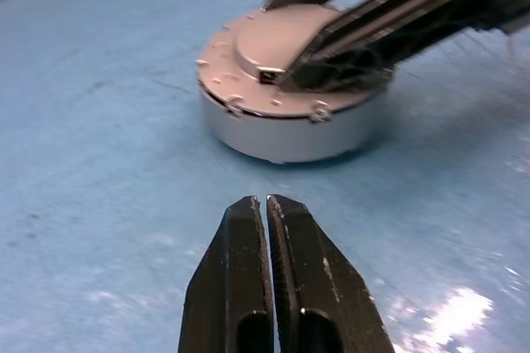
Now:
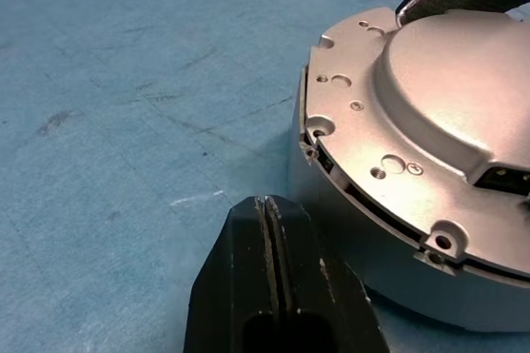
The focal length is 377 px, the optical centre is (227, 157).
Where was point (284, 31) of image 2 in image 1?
hidden
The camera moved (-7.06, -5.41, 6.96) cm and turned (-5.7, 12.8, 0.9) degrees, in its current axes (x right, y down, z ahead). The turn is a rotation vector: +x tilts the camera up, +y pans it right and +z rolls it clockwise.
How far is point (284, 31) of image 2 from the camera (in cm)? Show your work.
In image 1: hidden, so can't triangulate
Depth ~ 17.3 cm
